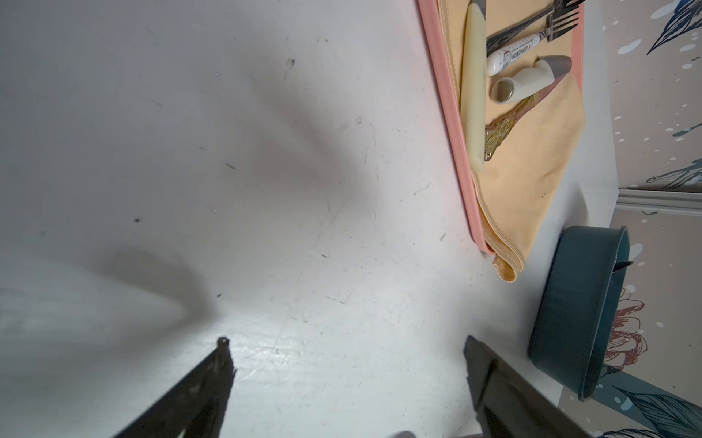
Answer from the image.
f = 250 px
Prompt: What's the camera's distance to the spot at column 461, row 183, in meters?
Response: Depth: 0.196 m.

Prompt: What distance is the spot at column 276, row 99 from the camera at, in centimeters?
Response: The camera is 11.0 cm from the spot at column 276, row 99.

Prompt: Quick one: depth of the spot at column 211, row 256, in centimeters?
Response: 10.4 cm.

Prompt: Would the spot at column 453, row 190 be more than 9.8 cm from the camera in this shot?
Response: Yes.

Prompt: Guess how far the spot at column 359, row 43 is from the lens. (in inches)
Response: Approximately 5.1 in.

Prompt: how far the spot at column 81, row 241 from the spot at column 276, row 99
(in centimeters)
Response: roughly 8.4 cm

